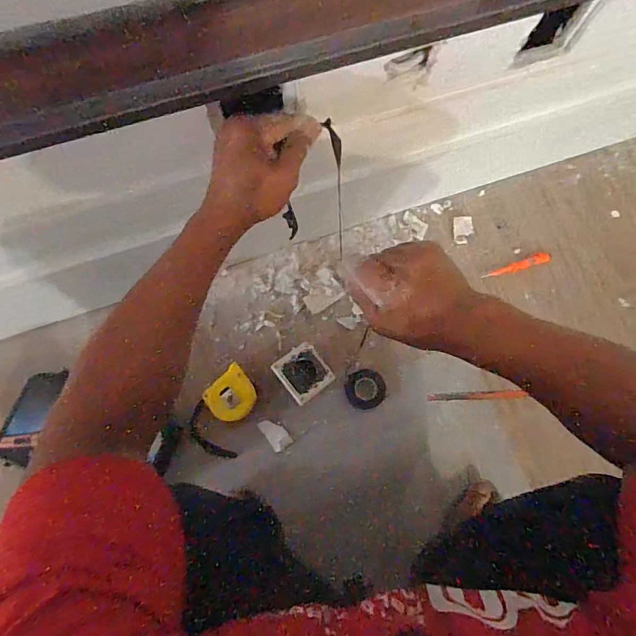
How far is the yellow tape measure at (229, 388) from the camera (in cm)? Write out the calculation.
Edge pixels: (249, 378), (212, 415)
Real size ≈ 8.5 cm
Size in pixels = √((249 - 212)² + (415 - 378)²) = 52 px
Focal length ≈ 430 px
Depth = focal length · real size / size in pixels = 430 · 8.5 / 52 = 70.3 cm
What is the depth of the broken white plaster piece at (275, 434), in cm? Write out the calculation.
Edge pixels: (264, 420), (285, 449)
Real size ≈ 6.0 cm
Size in pixels = √((285 - 264)² + (449 - 420)²) = 36 px
Depth = focal length · real size / size in pixels = 430 · 6.0 / 36 = 71.7 cm
